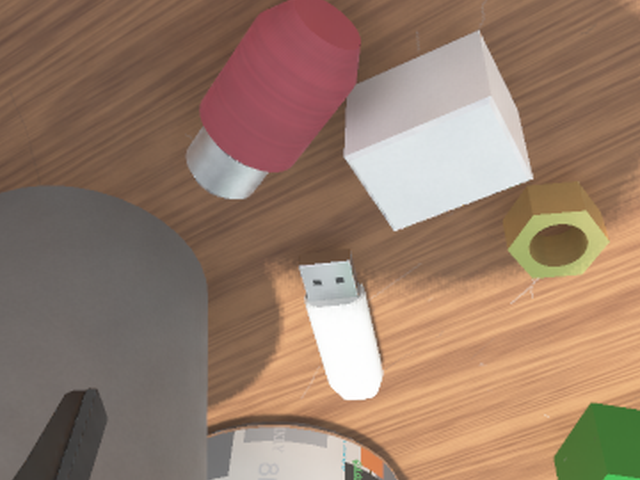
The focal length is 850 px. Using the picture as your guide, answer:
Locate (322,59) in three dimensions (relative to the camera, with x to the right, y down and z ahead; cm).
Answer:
(0.0, -3.1, 14.5)

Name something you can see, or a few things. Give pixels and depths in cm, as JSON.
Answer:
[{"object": "block", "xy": [436, 134], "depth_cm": 14.8}, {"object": "plug", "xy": [274, 95], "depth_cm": 14.8}, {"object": "USB stick", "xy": [342, 322], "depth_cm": 20.5}, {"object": "nut", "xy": [562, 246], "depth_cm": 19.1}]

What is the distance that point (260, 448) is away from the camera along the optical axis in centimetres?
23.7

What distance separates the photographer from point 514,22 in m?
0.16

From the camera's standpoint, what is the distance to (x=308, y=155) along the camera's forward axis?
7.19 inches

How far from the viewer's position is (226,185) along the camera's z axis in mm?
166

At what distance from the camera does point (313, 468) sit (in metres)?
0.23

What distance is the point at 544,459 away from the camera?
0.843 ft

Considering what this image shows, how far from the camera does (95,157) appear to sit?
0.19 meters

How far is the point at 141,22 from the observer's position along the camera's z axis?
163 millimetres
